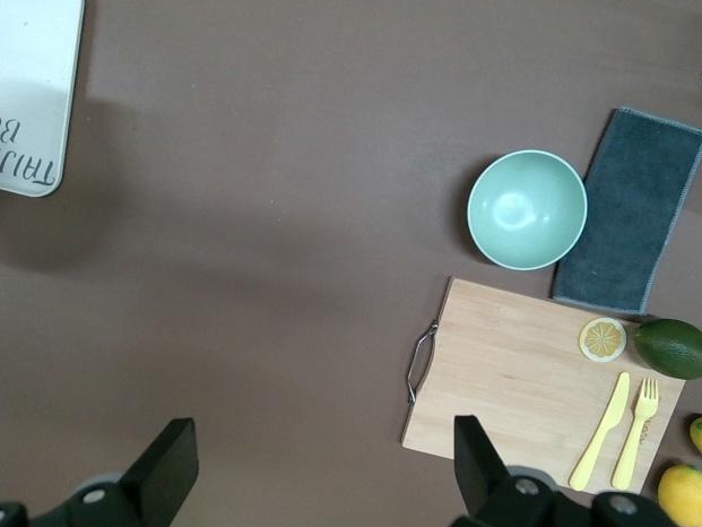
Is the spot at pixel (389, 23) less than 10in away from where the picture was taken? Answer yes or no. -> no
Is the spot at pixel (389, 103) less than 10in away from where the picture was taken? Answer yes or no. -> no
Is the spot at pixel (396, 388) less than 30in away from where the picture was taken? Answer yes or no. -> yes
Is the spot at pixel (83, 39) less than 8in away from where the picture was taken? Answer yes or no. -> no
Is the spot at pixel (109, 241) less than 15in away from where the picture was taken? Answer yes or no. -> no
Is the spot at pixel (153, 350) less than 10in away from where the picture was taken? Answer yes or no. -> no
